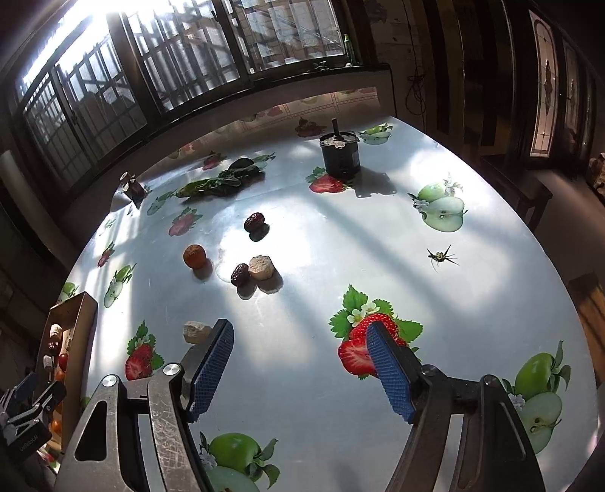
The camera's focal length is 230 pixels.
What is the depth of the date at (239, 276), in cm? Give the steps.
Real size ≈ 2.7 cm
Edges: (234, 286), (247, 265)
Size in pixels = √((247 − 234)² + (286 − 265)²) = 25 px
Distance = focal length × real size / size in pixels = 230 × 2.7 / 25 = 24.8 cm
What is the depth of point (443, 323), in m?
0.168
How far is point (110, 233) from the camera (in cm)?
49.5
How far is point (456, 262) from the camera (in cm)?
19.8
